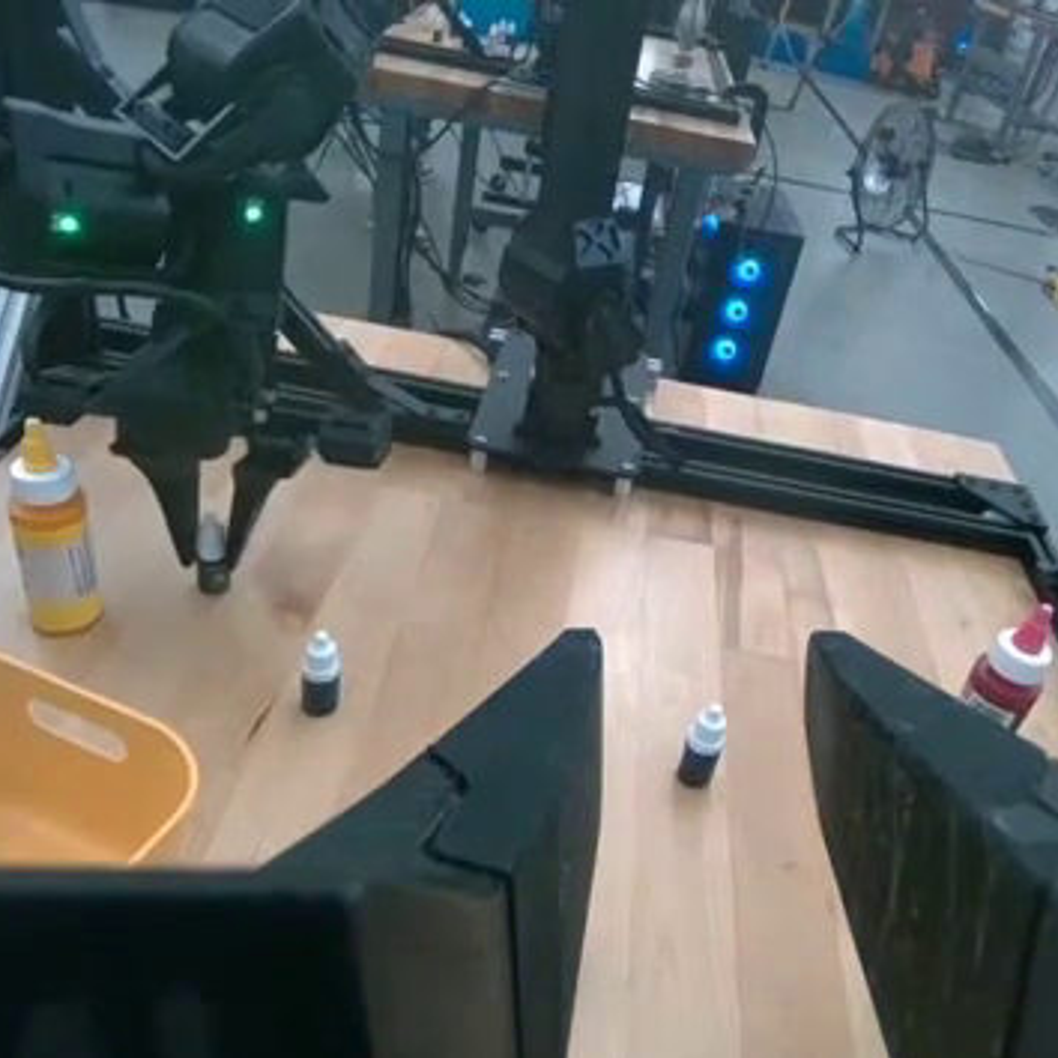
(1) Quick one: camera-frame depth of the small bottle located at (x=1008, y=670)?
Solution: 48.8 centimeters
